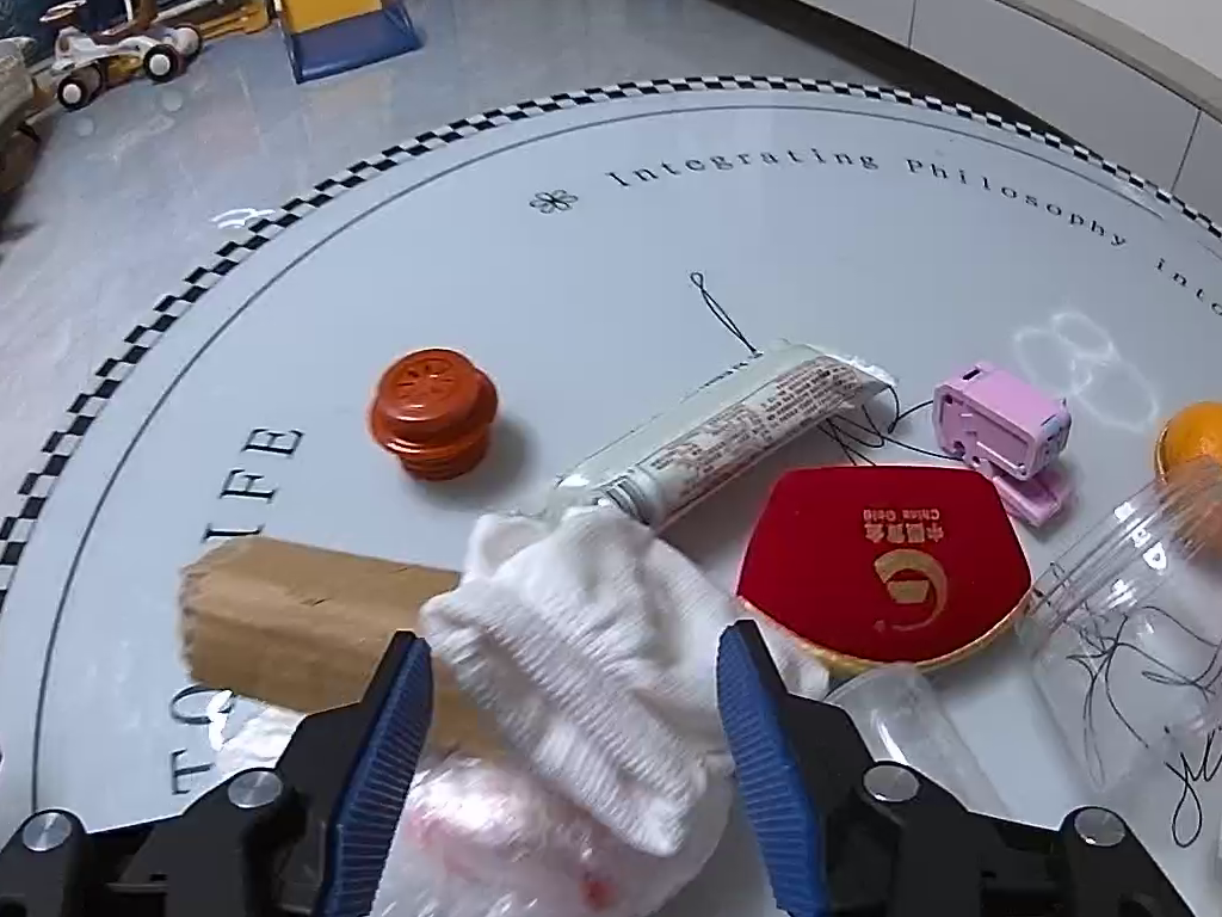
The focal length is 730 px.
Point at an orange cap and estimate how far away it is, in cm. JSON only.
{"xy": [437, 405], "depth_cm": 23.0}
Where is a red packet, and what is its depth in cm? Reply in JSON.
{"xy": [874, 566], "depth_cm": 18.2}
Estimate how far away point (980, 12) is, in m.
1.024
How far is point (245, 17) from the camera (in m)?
2.206
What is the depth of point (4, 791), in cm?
17.4
